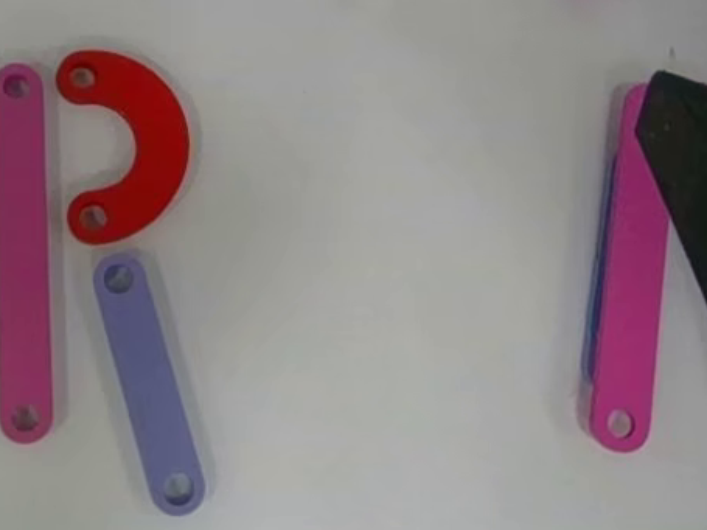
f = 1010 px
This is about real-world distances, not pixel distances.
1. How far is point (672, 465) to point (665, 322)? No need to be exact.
Close to 0.05 m.
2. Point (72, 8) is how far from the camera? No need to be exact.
About 0.35 m from the camera.
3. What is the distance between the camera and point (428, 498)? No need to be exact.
It's about 0.35 m away.
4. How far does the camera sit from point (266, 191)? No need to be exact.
Around 0.36 m.
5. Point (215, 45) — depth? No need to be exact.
The depth is 0.36 m.
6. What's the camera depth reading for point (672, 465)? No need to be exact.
I'd say 0.37 m.
